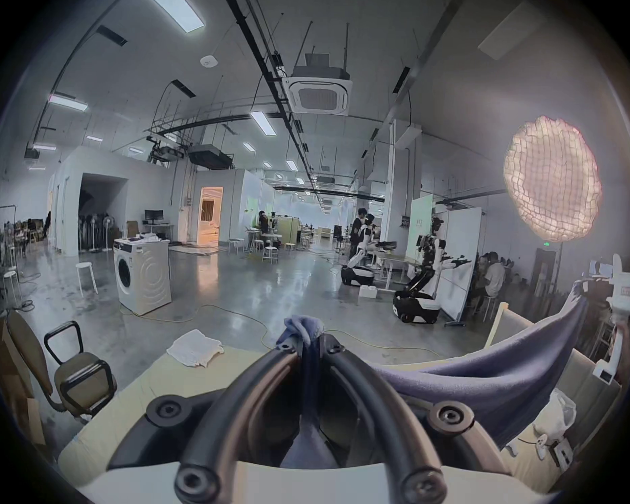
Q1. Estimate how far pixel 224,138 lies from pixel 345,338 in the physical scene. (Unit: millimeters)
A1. 7619 millimeters

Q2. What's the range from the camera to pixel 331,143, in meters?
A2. 7.409 meters

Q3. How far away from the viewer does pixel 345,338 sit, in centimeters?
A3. 199.2 centimeters

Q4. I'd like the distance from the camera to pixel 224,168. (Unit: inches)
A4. 247.2 inches

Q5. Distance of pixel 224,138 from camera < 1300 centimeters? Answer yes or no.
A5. yes

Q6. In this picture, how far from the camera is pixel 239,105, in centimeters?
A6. 478.4 centimeters

